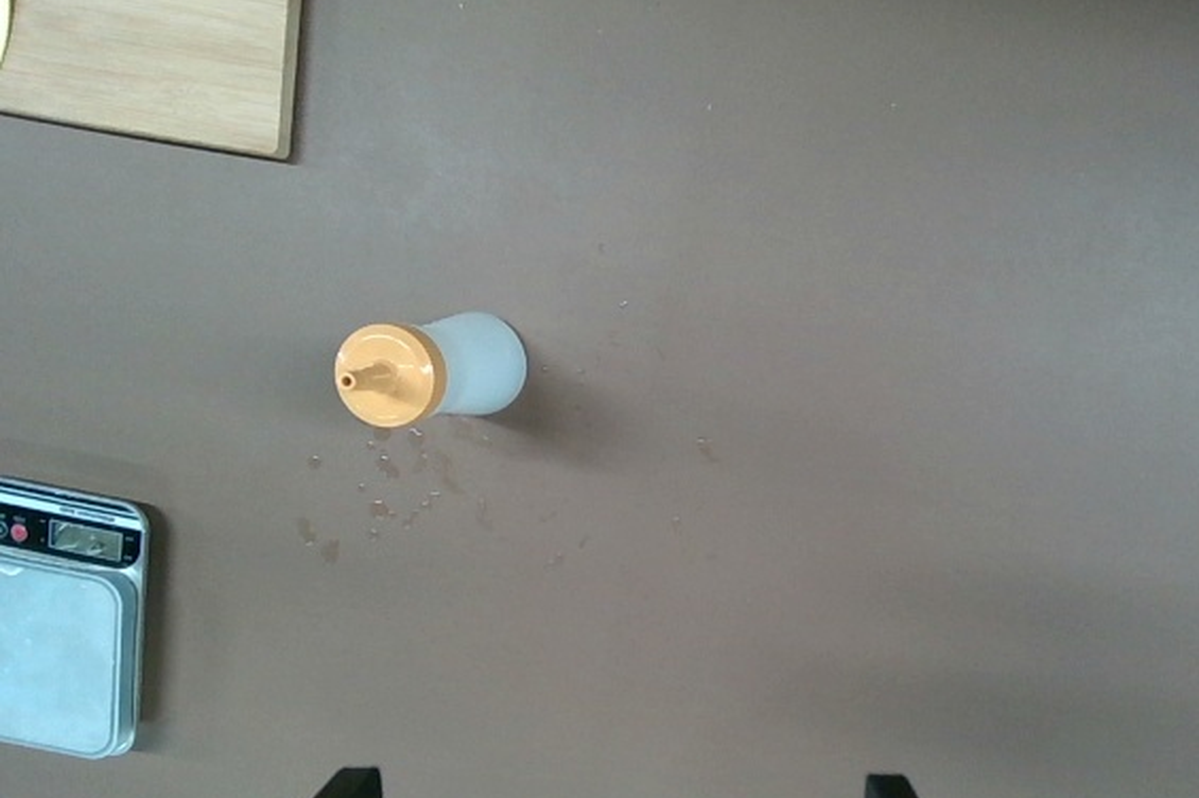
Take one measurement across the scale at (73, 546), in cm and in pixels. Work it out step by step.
Physical size ≈ 20.0 cm
Edge pixels: (74, 491), (74, 754)
Size in the image = 754 − 491 = 263 px
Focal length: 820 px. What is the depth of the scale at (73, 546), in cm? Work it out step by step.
Distance = focal length × physical size ÷ size in the image = 820 × 20.0 ÷ 263 = 62.4 cm
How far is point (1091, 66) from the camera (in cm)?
51.5
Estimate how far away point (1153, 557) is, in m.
0.570
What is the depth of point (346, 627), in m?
0.621
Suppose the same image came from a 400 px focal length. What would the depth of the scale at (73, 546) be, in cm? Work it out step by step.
Distance = focal length × physical size ÷ size in the image = 400 × 20.0 ÷ 263 = 30.4 cm
